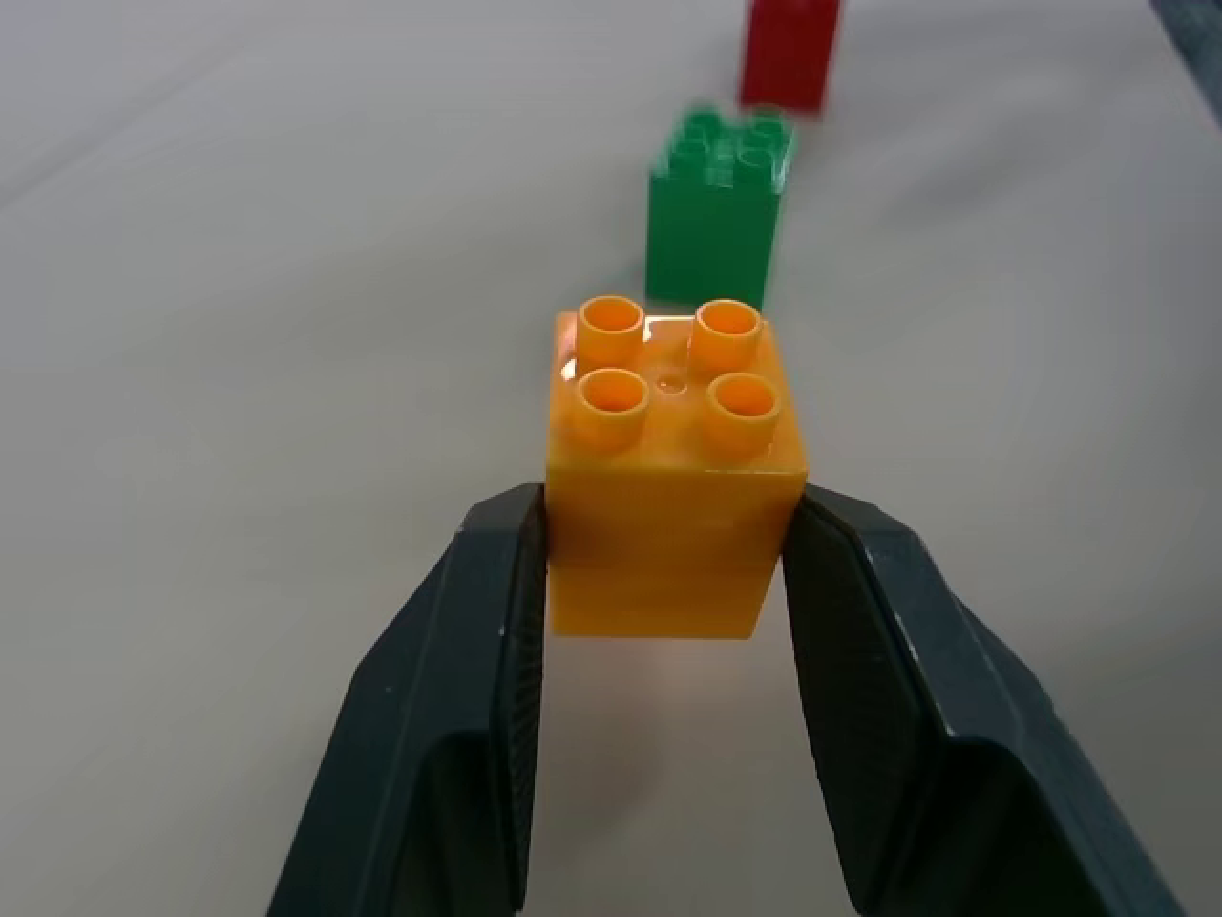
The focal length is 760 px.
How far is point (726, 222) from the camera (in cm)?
17.8
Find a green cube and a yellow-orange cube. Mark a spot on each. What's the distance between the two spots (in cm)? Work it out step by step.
Green cube: pixel (718, 172), depth ≈ 17.6 cm
Yellow-orange cube: pixel (676, 459), depth ≈ 9.3 cm
Difference in the image plane ≈ 6.9 cm
Depth difference = 17.6 - 9.3 = 8.3 cm
Distance = √(difference in the image plane² + depth difference²) = √(6.9² + 8.3²) = 10.8 cm
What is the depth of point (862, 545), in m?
0.078
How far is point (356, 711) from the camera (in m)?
0.063
